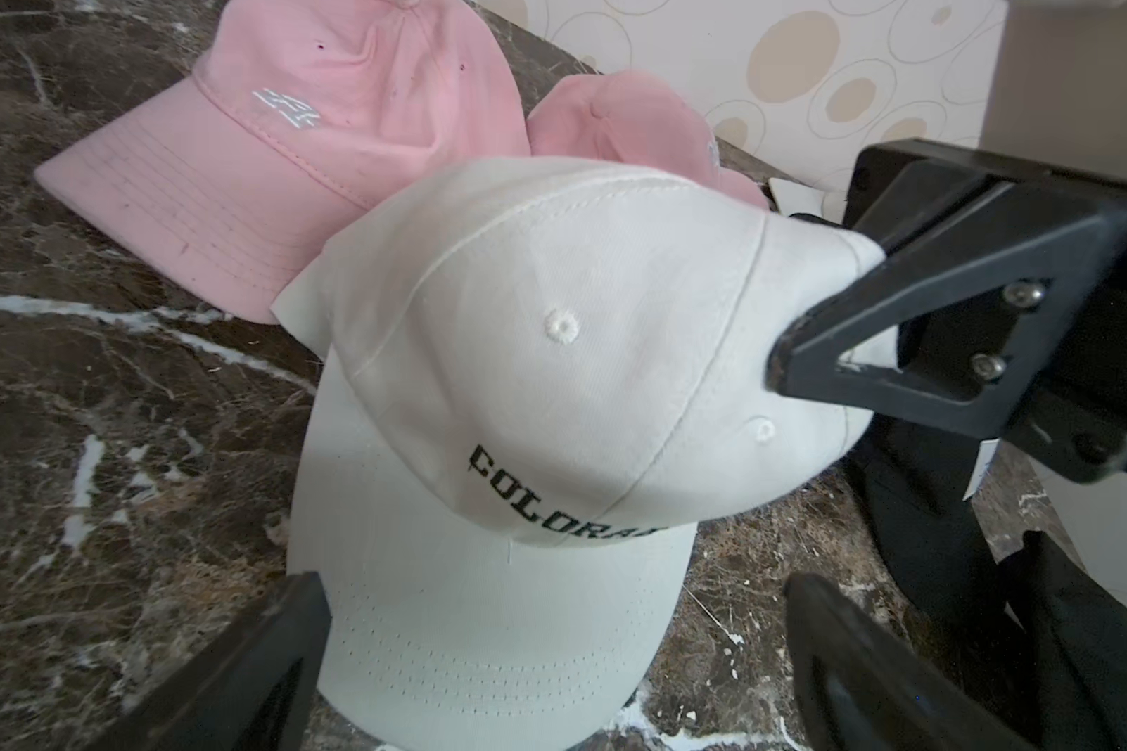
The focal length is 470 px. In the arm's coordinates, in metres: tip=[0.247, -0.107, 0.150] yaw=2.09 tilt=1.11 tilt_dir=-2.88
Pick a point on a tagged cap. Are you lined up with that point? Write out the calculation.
Tagged cap: at (348, 87)
Going straight down, the gripper lands at: (395, 629)
Gap right in the picture ≈ -0.080 m
Gap up in the picture ≈ 0.241 m
Picture right, in the arm's axes = (cos(yaw), sin(yaw)) = (cos(2.09), sin(2.09)) = (-0.496, 0.868)
Picture up, in the arm's axes = (-sin(yaw), cos(yaw)) = (-0.868, -0.496)
Move = gap right · picture right + gap up · picture up = -0.080 · (-0.496, 0.868) + 0.241 · (-0.868, -0.496) = (-0.170, -0.189) m
Goal = tip + move = (0.247, -0.107) + (-0.170, -0.189) = (0.077, -0.296) m
Length of the move = √((-0.170)² + (-0.189)²) = 0.254 m
Lined up (within 0.02 m)? 0.254 ≥ 0.02, so no
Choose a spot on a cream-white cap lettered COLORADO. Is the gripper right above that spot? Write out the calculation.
Cream-white cap lettered COLORADO: at (545, 316)
Going straight down, the gripper lands at: (395, 629)
Gap right in the picture ≈ -0.009 m (measured in the arm's xy plane; from this camera angle, the point appears right of the landing spot)
Gap up in the picture ≈ 0.052 m
Picture right, in the arm's axes = (cos(yaw), sin(yaw)) = (cos(2.09), sin(2.09)) = (-0.496, 0.868)
Picture up, in the arm's axes = (-sin(yaw), cos(yaw)) = (-0.868, -0.496)
Move = gap right · picture right + gap up · picture up = -0.009 · (-0.496, 0.868) + 0.052 · (-0.868, -0.496) = (-0.041, -0.034) m
Goal = tip + move = (0.247, -0.107) + (-0.041, -0.034) = (0.206, -0.141) m
Length of the move = √((-0.041)² + (-0.034)²) = 0.053 m
Lined up (within 0.02 m)? 0.053 ≥ 0.02, so no
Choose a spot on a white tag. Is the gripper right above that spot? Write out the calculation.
White tag: at (976, 477)
Going straight down, the gripper lands at: (395, 629)
Gap right in the picture ≈ 0.425 m
Gap up in the picture ≈ 0.100 m
Picture right, in the arm's axes = (cos(yaw), sin(yaw)) = (cos(2.09), sin(2.09)) = (-0.496, 0.868)
Picture up, in the arm's axes = (-sin(yaw), cos(yaw)) = (-0.868, -0.496)
Move = gap right · picture right + gap up · picture up = 0.425 · (-0.496, 0.868) + 0.100 · (-0.868, -0.496) = (-0.298, 0.319) m
Goal = tip + move = (0.247, -0.107) + (-0.298, 0.319) = (-0.051, 0.212) m
Length of the move = √((-0.298)² + 0.319²) = 0.437 m
Lined up (within 0.02 m)? 0.437 ≥ 0.02, so no
